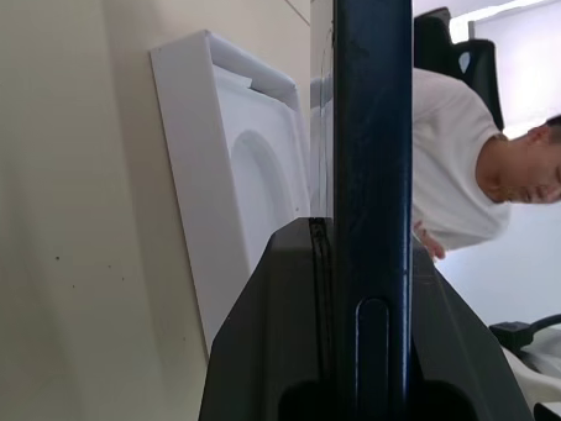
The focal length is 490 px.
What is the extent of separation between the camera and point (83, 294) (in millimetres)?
137

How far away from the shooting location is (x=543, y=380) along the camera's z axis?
21.0cm

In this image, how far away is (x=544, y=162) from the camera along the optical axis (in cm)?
97.1

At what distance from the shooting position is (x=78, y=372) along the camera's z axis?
13.0cm

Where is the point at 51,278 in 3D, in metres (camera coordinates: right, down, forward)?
(-0.060, 0.018, 0.128)

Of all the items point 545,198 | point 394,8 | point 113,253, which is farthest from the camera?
point 545,198

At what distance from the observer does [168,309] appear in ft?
0.567

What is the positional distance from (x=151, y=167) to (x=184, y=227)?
0.088 ft

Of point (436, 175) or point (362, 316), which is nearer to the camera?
point (362, 316)

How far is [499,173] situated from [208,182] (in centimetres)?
93.0

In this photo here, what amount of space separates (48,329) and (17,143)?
0.049m

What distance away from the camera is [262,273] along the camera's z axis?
7.5 cm

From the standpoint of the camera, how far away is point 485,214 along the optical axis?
1.001 m

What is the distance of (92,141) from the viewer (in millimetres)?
154

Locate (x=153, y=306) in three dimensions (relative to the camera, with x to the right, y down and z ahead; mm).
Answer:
(-42, 32, 165)

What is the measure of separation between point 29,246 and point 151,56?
0.328ft

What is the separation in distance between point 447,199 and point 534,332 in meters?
0.766

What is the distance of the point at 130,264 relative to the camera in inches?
6.22

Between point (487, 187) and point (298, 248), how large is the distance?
3.311 ft

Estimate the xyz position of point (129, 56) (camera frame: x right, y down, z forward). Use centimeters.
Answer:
(-5.7, -5.8, 18.2)

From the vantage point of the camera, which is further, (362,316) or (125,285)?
(125,285)

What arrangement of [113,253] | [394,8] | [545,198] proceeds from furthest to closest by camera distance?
[545,198]
[113,253]
[394,8]
